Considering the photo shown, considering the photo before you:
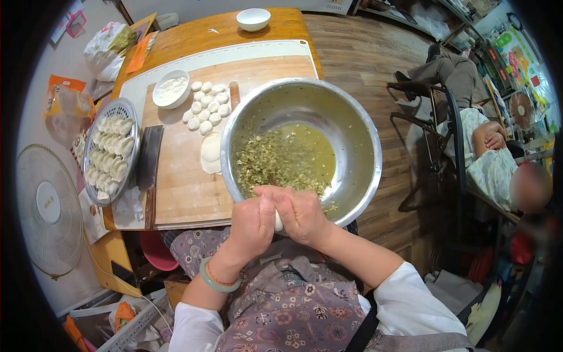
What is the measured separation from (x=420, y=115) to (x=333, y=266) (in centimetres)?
156.5

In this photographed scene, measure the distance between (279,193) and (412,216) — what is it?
128.9cm

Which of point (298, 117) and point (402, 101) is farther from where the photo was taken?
point (402, 101)

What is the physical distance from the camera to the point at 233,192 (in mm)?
336

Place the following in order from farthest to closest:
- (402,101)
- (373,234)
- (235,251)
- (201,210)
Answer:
(402,101) → (373,234) → (201,210) → (235,251)

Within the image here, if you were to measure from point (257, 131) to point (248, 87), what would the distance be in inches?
6.34

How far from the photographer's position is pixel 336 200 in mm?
427

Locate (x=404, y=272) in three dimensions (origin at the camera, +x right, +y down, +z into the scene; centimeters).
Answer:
(21.0, 17.0, 22.6)

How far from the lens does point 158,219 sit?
0.43 metres

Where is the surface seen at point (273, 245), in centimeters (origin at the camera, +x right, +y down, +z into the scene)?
(-2.1, 17.5, 43.0)

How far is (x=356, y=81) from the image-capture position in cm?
125.0

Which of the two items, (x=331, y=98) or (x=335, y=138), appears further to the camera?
(x=335, y=138)

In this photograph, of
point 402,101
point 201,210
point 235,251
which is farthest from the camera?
point 402,101

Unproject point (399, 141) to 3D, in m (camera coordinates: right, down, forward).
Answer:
(0.869, -0.252, 1.120)

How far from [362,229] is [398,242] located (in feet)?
1.20

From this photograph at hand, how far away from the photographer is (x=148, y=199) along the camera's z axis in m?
0.41

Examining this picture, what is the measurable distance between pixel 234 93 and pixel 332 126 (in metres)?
0.28

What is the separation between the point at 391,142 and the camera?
110.9cm

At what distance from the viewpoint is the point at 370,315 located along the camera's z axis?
0.19m

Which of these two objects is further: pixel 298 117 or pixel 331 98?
pixel 298 117

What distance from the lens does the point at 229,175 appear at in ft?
1.12

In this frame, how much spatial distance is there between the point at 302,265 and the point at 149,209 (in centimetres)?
43.3

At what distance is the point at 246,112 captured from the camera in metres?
0.37
